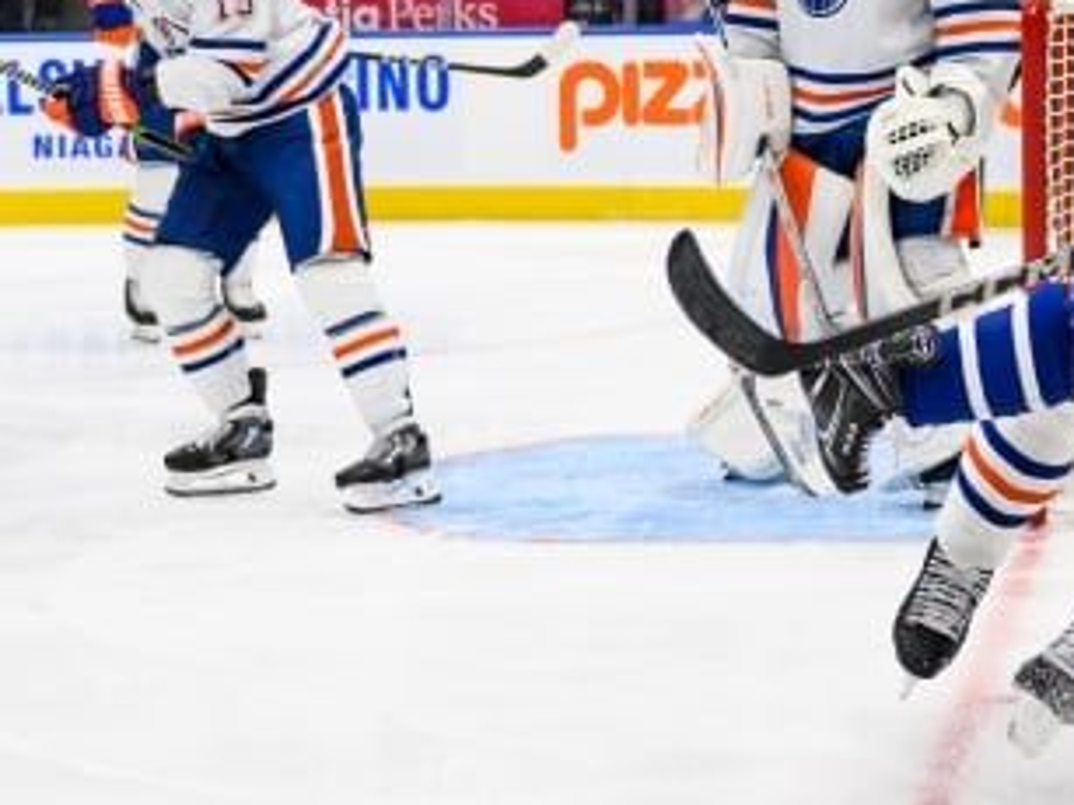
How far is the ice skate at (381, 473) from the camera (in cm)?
957.8
